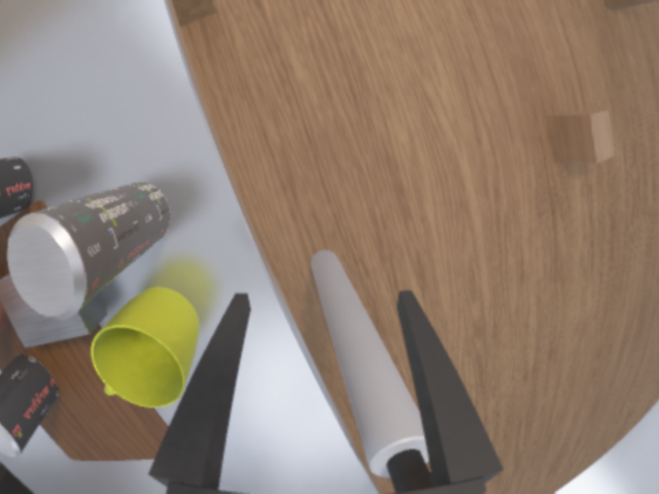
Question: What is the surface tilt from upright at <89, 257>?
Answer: roughly 0°

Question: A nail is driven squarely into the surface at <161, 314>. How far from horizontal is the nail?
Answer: roughly 2°

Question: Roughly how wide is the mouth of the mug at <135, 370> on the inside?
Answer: roughly 7.3 cm

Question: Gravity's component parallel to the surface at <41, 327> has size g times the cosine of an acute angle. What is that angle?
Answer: roughly 90°

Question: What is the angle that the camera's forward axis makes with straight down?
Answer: roughly 19°

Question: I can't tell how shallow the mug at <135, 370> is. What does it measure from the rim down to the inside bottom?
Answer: roughly 7.0 cm

